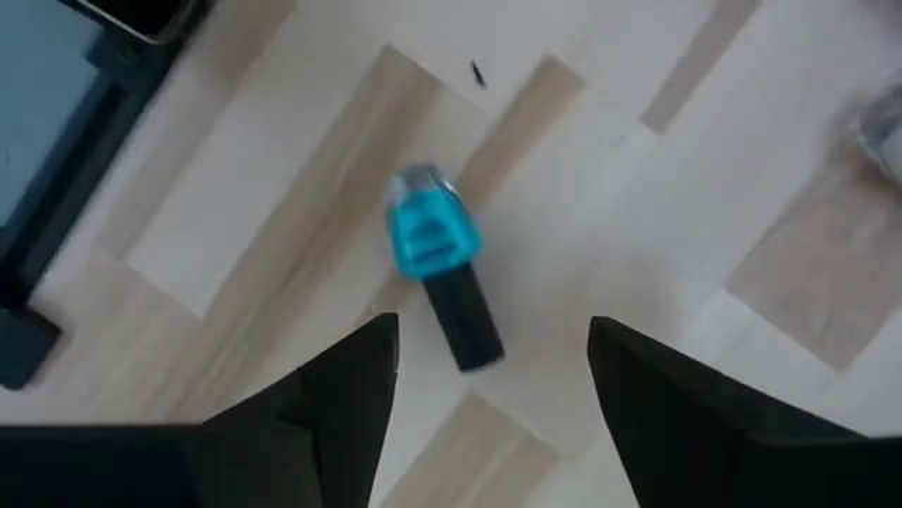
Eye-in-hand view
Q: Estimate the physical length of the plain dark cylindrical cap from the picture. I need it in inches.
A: 1.2
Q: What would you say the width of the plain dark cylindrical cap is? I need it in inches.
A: 0.6
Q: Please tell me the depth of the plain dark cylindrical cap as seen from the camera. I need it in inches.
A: 5.3
